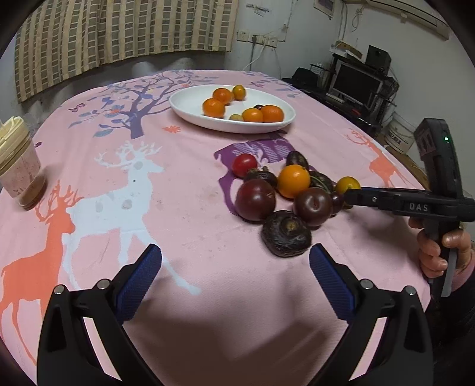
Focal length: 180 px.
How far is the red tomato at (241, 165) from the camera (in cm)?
21.3
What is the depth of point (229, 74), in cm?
64.0
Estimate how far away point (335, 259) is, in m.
0.153
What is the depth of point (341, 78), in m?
1.153
